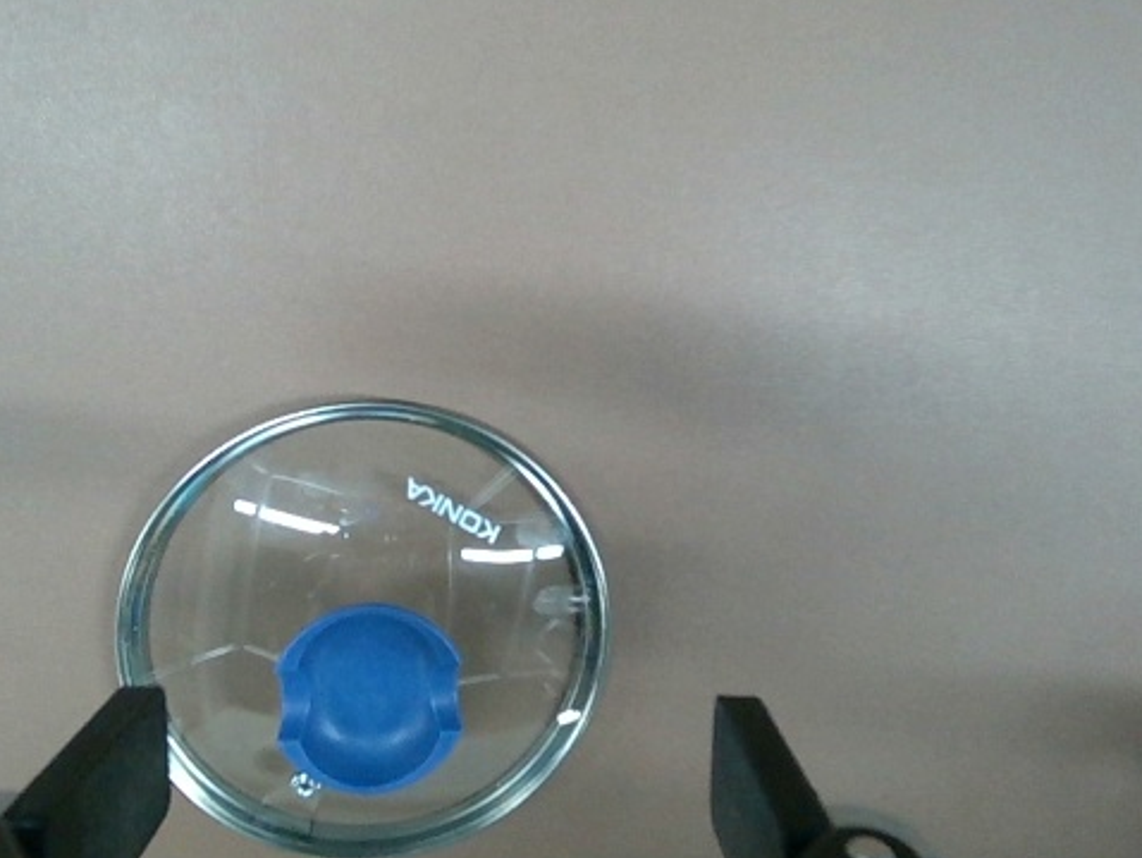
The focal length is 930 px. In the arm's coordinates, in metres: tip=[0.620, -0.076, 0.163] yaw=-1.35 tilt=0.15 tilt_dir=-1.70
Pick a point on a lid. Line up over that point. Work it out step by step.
Lid: pixel (357, 553)
Going straight down, the gripper lands at: (405, 509)
Gap right in the picture ≈ -0.018 m
Gap up in the picture ≈ -0.015 m
Picture right, in the arm's axes = (cos(yaw), sin(yaw)) = (cos(-1.35), sin(-1.35)) = (0.219, -0.976)
Picture up, in the arm's axes = (-sin(yaw), cos(yaw)) = (0.976, 0.219)
Move = gap right × picture right + gap up × picture up = -0.018 × (0.219, -0.976) + (-0.015) × (0.976, 0.219) = (-0.019, 0.014) m
Target = tip + move = (0.620, -0.076) + (-0.019, 0.014) = (0.601, -0.062) m
Distance to move = √((-0.019)² + 0.014²) = 0.024 m
Lined up already (within 0.02 m)? 0.024 ≥ 0.02, so no
